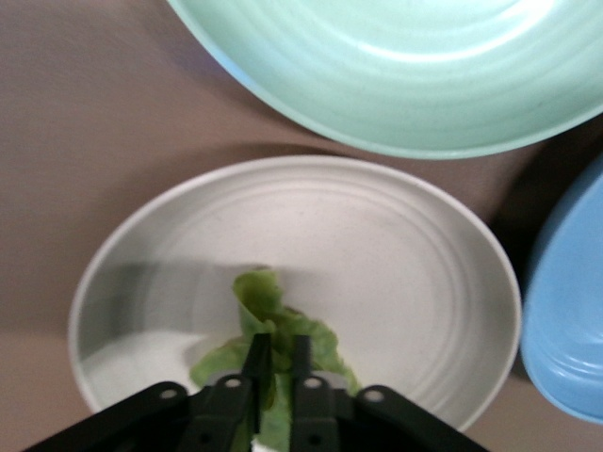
depth of the leaf at pixel (273,315)
Give it in cm. No need to be exact. Answer: Around 16 cm
What distance is point (147,129) from the camera at, in cm? No need to be exact. Answer: Around 14 cm
What's the camera depth reading for the beige plate at pixel (405,245), in cm? No need to be exact. Answer: Around 16 cm
farther from camera: point (377,170) or point (585,300)? Answer: Point (585,300)
